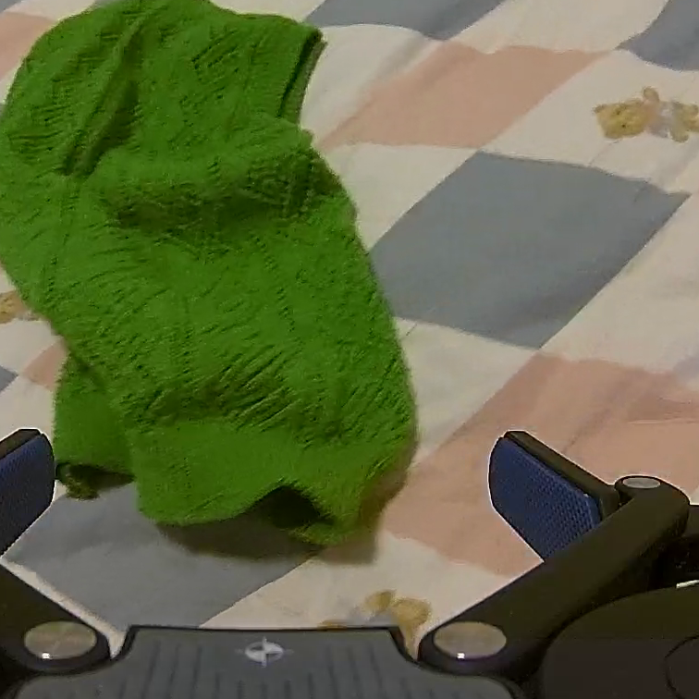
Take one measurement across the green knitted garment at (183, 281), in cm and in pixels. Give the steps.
Actual size ≈ 19.4 cm
Opposite edges: (44, 318), (358, 237)
Apparent size = sqrt((358 - 44)^2 + (318 - 237)^2) = 324 px
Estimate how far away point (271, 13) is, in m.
0.59
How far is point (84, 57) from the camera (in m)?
0.57
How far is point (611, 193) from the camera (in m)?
0.37
